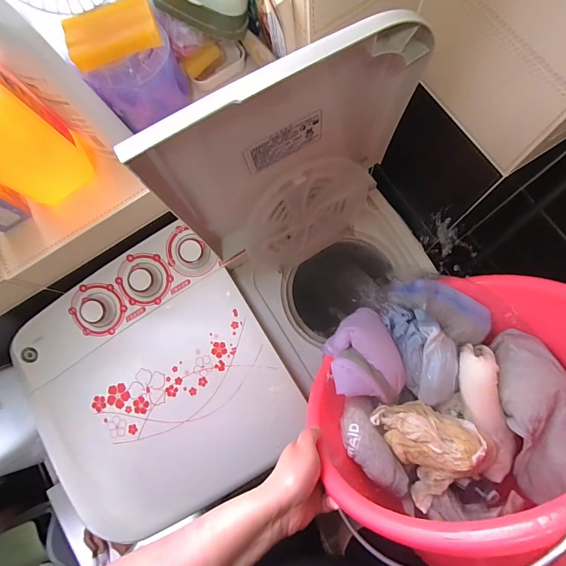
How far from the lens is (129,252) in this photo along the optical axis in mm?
566

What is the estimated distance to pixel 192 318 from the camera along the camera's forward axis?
562mm

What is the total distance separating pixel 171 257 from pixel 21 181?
0.223 m

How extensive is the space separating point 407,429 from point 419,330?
0.450 feet

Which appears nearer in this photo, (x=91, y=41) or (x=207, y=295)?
(x=91, y=41)

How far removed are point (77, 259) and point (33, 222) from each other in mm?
79

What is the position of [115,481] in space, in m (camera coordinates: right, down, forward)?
(-0.268, 0.317, 0.535)

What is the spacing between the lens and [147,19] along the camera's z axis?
378mm

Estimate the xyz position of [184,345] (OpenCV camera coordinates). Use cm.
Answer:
(-16.4, 10.3, 55.8)

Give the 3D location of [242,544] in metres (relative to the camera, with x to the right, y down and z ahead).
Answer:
(-0.038, 0.246, 0.315)

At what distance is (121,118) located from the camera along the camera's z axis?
45.5 centimetres

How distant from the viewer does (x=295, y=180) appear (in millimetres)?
449

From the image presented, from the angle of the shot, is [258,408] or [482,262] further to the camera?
[482,262]

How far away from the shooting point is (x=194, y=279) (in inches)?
22.69

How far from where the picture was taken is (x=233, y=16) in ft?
1.450

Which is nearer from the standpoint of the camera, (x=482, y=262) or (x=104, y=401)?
(x=104, y=401)

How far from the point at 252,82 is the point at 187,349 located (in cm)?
42.0

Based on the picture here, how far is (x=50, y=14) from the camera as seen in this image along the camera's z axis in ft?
1.317

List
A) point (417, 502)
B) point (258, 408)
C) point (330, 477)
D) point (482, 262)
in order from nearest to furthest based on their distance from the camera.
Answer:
point (330, 477) → point (417, 502) → point (258, 408) → point (482, 262)

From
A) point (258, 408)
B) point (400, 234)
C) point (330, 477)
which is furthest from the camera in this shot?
point (400, 234)

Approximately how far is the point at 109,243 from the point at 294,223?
315 mm

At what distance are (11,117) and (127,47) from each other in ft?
0.494

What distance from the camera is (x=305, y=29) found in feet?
1.356
